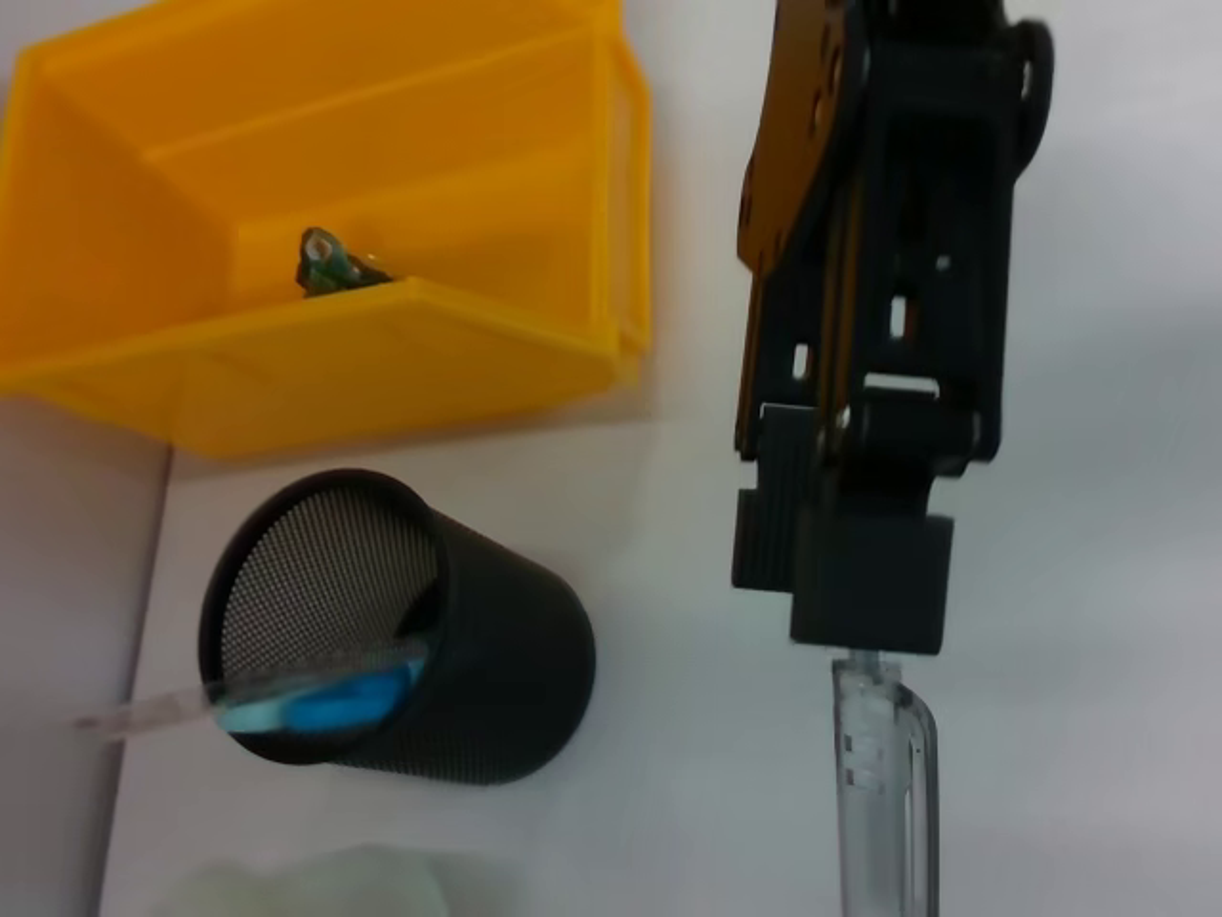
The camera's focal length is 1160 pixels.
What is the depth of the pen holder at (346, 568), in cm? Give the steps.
Physical size ~ 12.7 cm
Opposite edges: (204, 604), (593, 646)
Apparent size = sqrt((593 - 204)**2 + (646 - 604)**2) = 391 px
Depth = focal length * physical size / apparent size = 1160 * 12.7 / 391 = 37.7 cm
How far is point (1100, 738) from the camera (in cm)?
33.2
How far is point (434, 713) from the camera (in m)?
0.31
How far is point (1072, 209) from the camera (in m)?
0.39
